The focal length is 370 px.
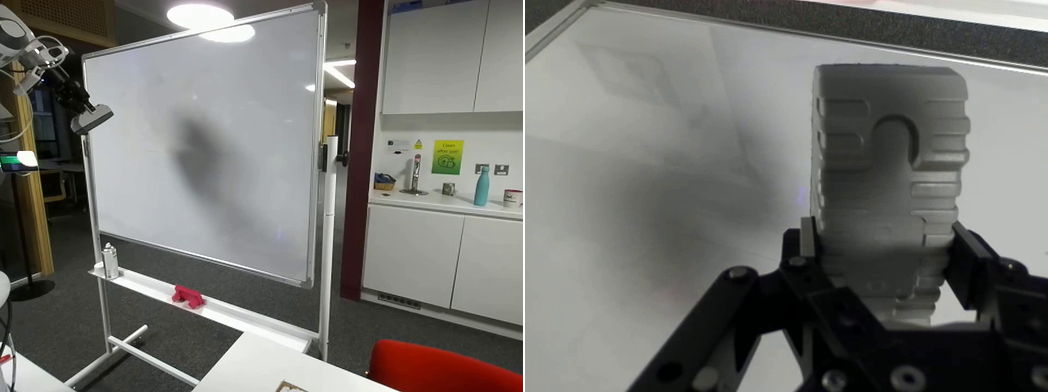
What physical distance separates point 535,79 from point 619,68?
5.84 inches

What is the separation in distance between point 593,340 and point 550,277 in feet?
0.342

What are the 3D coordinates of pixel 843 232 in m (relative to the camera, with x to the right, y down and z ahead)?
(0.023, 0.014, 0.147)

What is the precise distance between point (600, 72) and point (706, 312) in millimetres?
734

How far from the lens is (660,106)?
0.642m

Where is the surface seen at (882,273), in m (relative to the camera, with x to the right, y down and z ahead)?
(0.040, 0.032, 0.153)

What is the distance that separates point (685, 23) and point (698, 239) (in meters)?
0.530

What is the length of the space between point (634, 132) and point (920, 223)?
559 mm

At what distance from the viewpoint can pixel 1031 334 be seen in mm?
83

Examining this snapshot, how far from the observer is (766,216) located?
0.498m

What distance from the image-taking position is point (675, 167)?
1.832 ft

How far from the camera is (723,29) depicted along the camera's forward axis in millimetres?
773

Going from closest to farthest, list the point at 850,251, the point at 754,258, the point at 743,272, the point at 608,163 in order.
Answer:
the point at 743,272 < the point at 850,251 < the point at 754,258 < the point at 608,163

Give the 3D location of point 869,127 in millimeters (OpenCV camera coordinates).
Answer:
(30, -25, 134)

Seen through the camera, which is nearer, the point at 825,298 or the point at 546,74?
the point at 825,298

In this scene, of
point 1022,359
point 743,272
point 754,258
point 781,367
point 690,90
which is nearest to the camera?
point 1022,359

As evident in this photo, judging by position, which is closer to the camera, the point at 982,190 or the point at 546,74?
the point at 982,190

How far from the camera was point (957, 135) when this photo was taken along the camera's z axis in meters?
0.134

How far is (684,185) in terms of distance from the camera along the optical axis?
538 mm

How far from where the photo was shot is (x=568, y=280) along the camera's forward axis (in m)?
0.463

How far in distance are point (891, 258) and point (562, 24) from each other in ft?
3.058

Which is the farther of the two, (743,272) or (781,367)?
(781,367)

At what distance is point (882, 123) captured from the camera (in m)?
0.135
